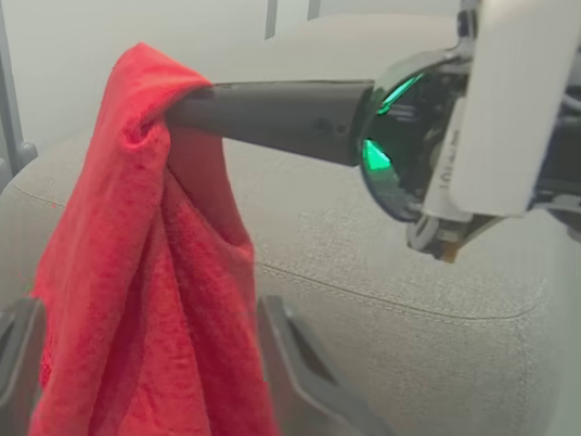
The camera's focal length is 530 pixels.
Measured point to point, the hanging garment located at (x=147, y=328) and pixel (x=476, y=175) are 126 mm apart.
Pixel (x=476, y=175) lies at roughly 146 mm from the camera.
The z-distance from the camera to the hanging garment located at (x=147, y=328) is 201 mm.
